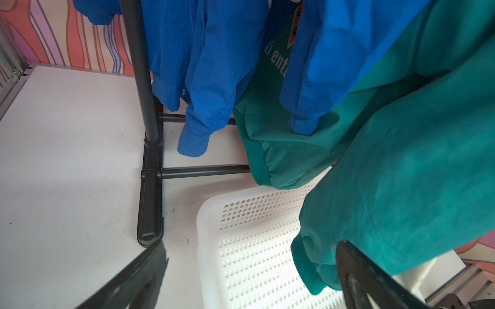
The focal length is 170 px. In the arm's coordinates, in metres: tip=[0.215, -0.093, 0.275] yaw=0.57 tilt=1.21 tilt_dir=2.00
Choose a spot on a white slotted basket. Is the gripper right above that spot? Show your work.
White slotted basket: at (246, 221)
Spot straight below the gripper: (202, 285)
Offset right in the image ≈ 0.082 m
Offset up in the image ≈ 0.109 m
Image right, in the arm's axes = (cos(yaw), sin(yaw)) = (cos(0.57), sin(0.57)) = (0.842, 0.540)
Image up, in the arm's axes = (-sin(yaw), cos(yaw)) = (-0.540, 0.842)
Move = offset right * image right + offset up * image up = 0.082 * (0.842, 0.540) + 0.109 * (-0.540, 0.842) = (0.010, 0.136) m
Target = tip + move = (0.215, -0.093) + (0.010, 0.136) = (0.225, 0.043) m
Length of the move = sqrt(0.010^2 + 0.136^2) = 0.136 m
Lined up (within 0.02 m)? 0.136 >= 0.02, so no
